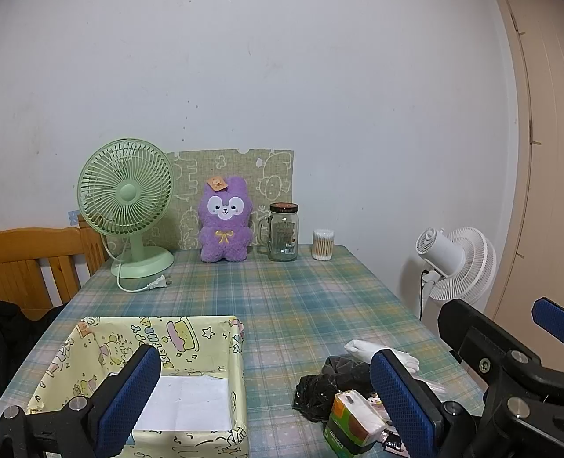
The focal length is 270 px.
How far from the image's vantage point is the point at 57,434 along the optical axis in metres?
0.036

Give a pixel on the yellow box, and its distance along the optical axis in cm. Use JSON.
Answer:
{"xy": [173, 347], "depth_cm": 27.4}

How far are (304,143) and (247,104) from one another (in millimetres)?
195

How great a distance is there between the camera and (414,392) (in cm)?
6.7

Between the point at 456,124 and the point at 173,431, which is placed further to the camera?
the point at 456,124

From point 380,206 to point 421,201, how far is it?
180 mm

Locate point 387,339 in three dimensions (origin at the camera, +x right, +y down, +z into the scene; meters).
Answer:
(0.177, 0.175, 0.397)

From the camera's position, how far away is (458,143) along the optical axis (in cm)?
84.2

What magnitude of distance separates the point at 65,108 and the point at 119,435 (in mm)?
902

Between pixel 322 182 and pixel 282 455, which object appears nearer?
pixel 282 455

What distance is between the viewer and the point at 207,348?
281 mm

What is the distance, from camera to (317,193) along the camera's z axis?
2.615ft

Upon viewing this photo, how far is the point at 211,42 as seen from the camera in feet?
2.024

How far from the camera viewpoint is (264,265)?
67.4 centimetres

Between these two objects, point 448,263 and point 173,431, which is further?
point 448,263

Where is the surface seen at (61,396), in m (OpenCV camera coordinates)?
(-0.217, 0.155, 0.159)

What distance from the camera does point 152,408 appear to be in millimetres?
235

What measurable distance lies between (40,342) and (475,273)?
1.074 m
